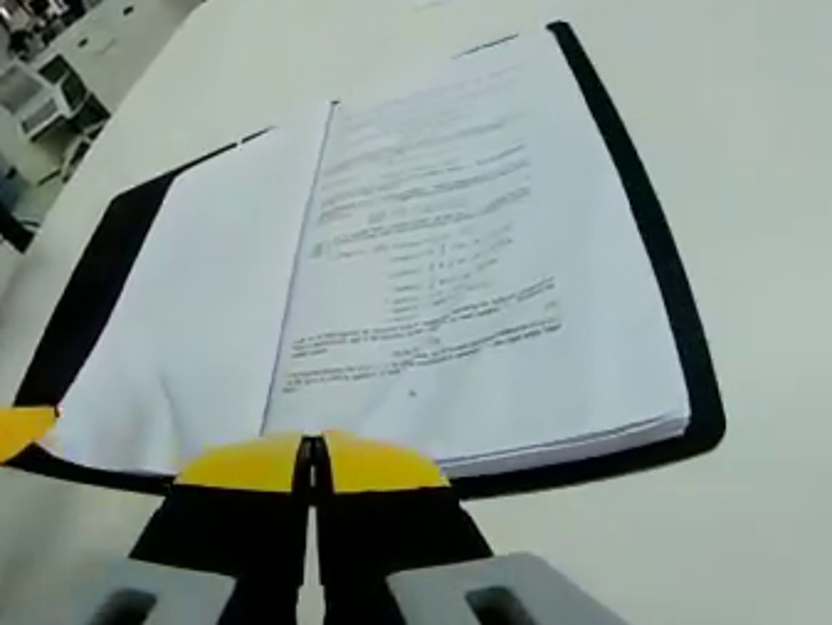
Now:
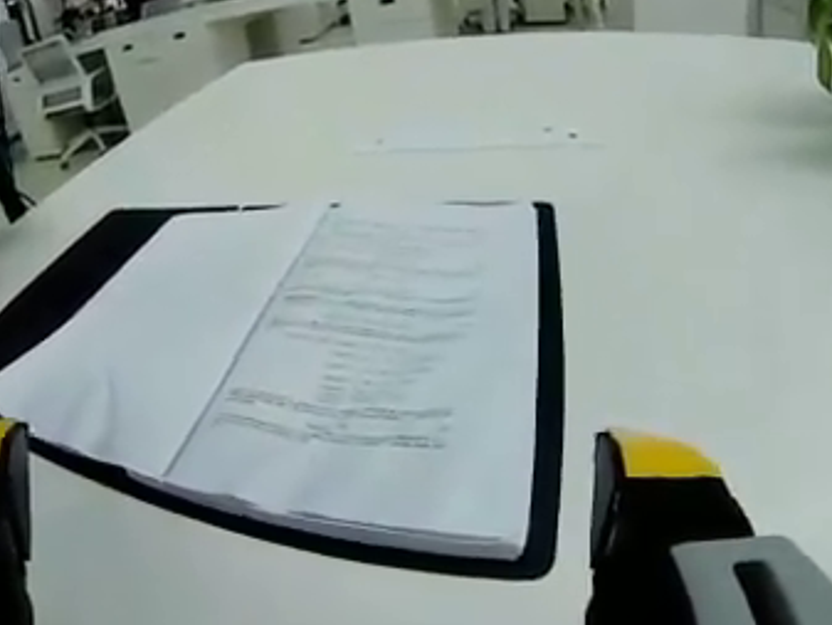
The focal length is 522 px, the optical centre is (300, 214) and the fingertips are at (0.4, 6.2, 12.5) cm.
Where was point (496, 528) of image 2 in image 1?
[654, 406]
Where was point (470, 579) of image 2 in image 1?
[642, 472]
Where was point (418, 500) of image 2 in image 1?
[553, 401]
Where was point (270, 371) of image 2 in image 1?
[331, 307]
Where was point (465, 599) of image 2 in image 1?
[647, 496]
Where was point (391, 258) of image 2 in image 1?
[418, 133]
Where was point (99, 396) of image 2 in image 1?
[158, 404]
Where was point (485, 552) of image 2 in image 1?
[648, 436]
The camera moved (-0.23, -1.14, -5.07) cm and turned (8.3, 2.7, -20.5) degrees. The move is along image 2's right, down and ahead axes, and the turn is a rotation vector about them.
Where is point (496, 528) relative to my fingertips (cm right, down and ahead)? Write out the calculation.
Match in image 1: (654, 406)
Lens distortion: significant, but it mostly cancels in the depth
With the camera's turn undone = (654, 406) rotated by (-8.3, -2.7, 20.5) degrees = (540, 607)
Disparity in y = 607 - 528 = 79 px
Pixels from centre = 607 - 214 = 393 px
Depth = (focal length · move down - pixels from centre · move ahead) / disparity = (522 · (-1.14) - 393 · (-5.07)) / 79 = (-595.08 - (-1992.51)) / 79 = 1397.43 / 79 = 17.7 cm
Right of the camera ≈ 8.1 cm
Down from the camera ≈ 13.0 cm
Offset = (right, down, depth) - fingertips = (8.1, 13.0, 17.7) - (0.4, 6.2, 12.5) = (7.7, 6.8, 5.2) cm
Would the fingertips close on that exact spot? no
